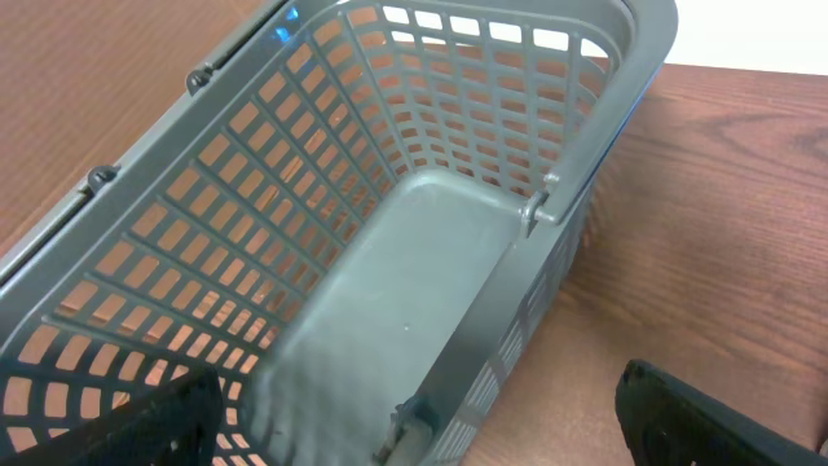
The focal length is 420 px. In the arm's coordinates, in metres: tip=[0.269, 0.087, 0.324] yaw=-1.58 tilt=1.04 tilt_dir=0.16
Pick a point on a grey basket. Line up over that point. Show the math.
Grey basket: pixel (317, 245)
Where the gripper would land: (463, 421)
Error right in the picture ≈ -0.191 m
Error up in the picture ≈ 0.214 m
Picture right, in the arm's axes = (cos(yaw), sin(yaw)) = (cos(-1.58), sin(-1.58)) = (-0.009, -1.000)
Picture up, in the arm's axes = (-sin(yaw), cos(yaw)) = (1.000, -0.009)
Move = error right × picture right + error up × picture up = -0.191 × (-0.009, -1.000) + 0.214 × (1.000, -0.009) = (0.216, 0.189) m
Goal = tip + move = (0.269, 0.087) + (0.216, 0.189) = (0.485, 0.276) m
Length of the move = √(0.216² + 0.189²) = 0.287 m
Lined up before moving (within 0.02 m)? 0.287 ≥ 0.02, so no
